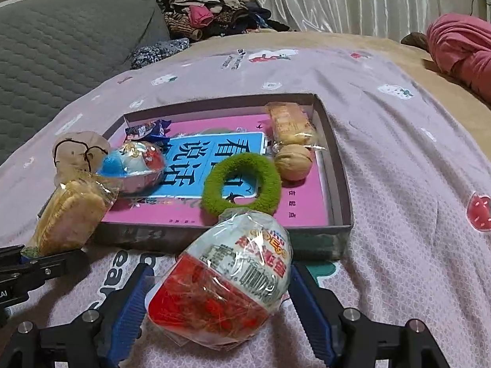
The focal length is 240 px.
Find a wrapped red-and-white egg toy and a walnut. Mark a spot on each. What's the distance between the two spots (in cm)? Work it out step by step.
Wrapped red-and-white egg toy: at (224, 279), depth ≈ 9.0 cm
Walnut: at (293, 160), depth ≈ 19.8 cm
Offset in the image plane ≈ 8.9 cm
Depth offset = 19.8 − 9.0 = 10.8 cm
Total distance = √(offset in the image plane² + depth offset²) = √(8.9² + 10.8²) = 14.0 cm
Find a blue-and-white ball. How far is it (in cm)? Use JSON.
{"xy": [134, 164], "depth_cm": 21.5}
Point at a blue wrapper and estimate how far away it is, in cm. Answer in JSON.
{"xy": [149, 131], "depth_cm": 29.6}
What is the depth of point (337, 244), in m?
0.145
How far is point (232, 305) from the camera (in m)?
0.088
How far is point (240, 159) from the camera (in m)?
0.223
